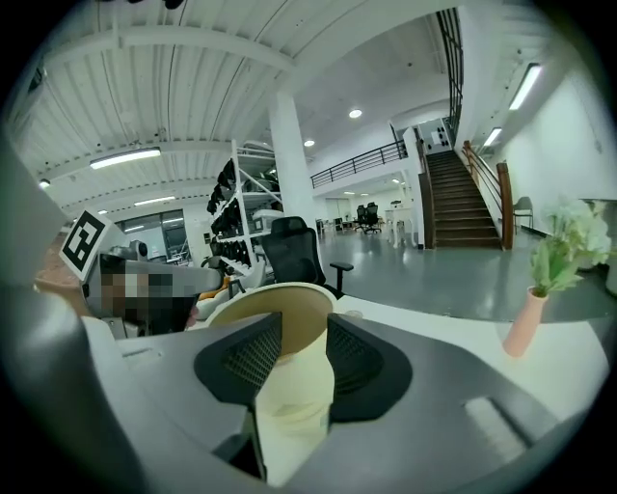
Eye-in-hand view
**Question:** What is the distance between the spot at (308, 264) and the cream container seen at (253, 302), measured point to point (centimetres)?
**Answer:** 108 cm

**Question:** What's the distance to the cream container seen at (253, 302) from the camera position (centimetres)?
**Answer:** 24 cm

**Question:** Measure the straight-line distance from the spot at (384, 294) to the spot at (303, 235). (Unit: centimetres)
**Answer:** 99 cm

